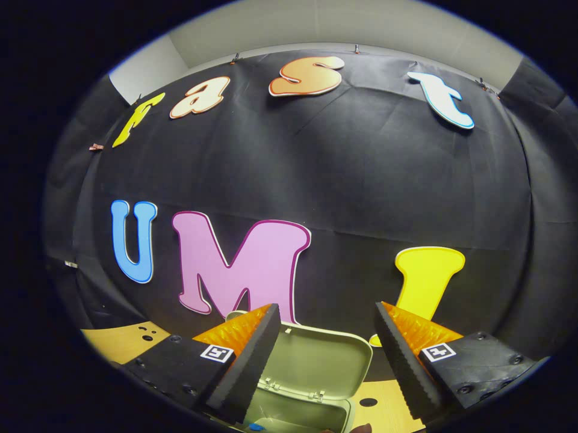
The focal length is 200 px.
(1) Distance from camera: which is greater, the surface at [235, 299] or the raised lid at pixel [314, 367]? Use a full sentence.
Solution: Measured from the camera, the farther of the surface at [235, 299] and the raised lid at pixel [314, 367] is the surface at [235, 299].
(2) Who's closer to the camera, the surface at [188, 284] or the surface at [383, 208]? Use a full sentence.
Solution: The surface at [188, 284] and the surface at [383, 208] differ in depth, and the closer of them is the surface at [383, 208].
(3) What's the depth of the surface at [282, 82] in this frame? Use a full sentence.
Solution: The camera's distance to the surface at [282, 82] comes out to 41.2 centimetres.
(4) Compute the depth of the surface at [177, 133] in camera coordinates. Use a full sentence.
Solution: Along the camera's viewing axis, the surface at [177, 133] is 46.5 centimetres out.
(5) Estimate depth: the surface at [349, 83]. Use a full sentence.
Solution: The depth of the surface at [349, 83] is 36.3 centimetres.
